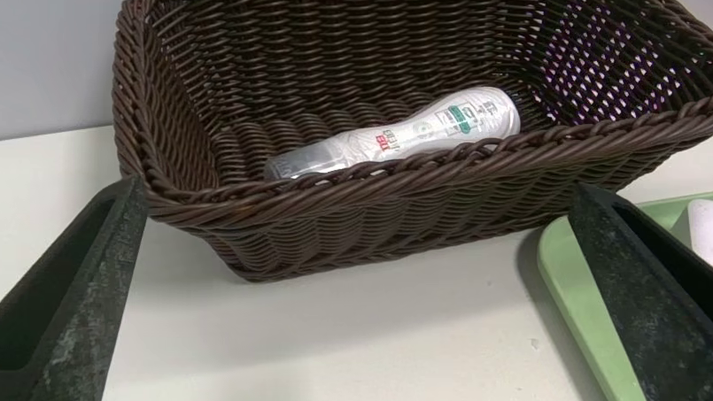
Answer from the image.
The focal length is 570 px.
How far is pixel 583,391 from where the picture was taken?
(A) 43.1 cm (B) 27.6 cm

B

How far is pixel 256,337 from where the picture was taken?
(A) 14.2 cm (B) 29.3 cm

B

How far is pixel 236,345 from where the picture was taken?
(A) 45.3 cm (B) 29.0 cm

B

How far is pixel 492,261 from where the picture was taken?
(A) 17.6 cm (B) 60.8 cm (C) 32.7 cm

C

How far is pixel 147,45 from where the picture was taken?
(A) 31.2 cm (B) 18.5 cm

A

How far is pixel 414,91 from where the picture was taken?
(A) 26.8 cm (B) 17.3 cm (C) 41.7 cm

C

